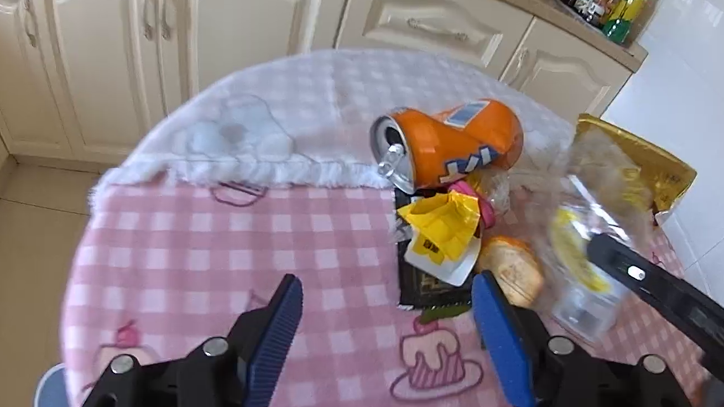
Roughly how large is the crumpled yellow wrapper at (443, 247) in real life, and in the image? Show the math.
Actual size ≈ 5.1 cm
Endpoints: (436, 193), (448, 283)
Apparent size = √((448 - 436)² + (283 - 193)²) = 91 px
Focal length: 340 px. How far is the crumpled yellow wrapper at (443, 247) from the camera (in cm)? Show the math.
Distance from the camera = focal length · actual size / apparent size = 340 · 5.1 / 91 = 19.1 cm
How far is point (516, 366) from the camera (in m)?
0.07
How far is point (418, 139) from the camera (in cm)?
19.4
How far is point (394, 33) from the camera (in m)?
0.67
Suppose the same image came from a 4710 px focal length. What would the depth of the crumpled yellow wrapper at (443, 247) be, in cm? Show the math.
Distance from the camera = focal length · actual size / apparent size = 4710 · 5.1 / 91 = 264.0 cm
